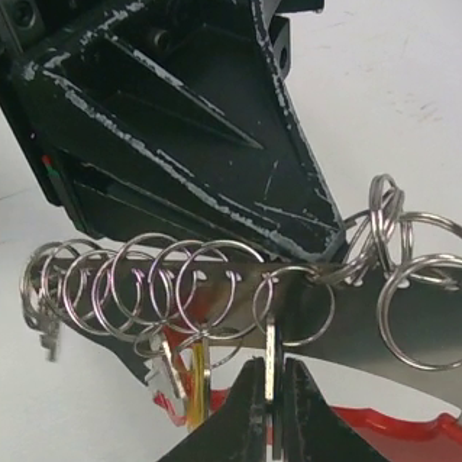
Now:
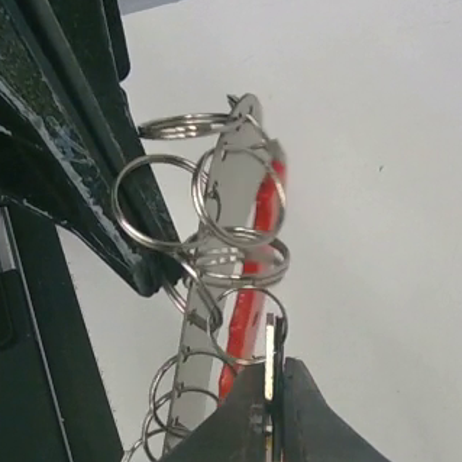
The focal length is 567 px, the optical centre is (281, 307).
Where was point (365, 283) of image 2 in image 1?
hidden
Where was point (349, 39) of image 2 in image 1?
hidden
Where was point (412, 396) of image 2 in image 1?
hidden
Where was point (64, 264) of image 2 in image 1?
out of view
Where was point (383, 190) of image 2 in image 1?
hidden
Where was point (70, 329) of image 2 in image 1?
out of view
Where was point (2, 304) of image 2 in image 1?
out of view
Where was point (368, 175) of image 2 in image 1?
hidden
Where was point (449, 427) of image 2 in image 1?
hidden
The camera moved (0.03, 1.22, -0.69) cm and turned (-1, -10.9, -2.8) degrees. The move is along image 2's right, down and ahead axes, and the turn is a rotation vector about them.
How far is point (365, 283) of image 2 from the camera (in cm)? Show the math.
In image 1: hidden, so can't triangulate
Depth by eye: about 43.1 cm
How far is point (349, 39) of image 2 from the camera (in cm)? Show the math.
In image 1: hidden, so can't triangulate
Depth by eye: about 57.0 cm
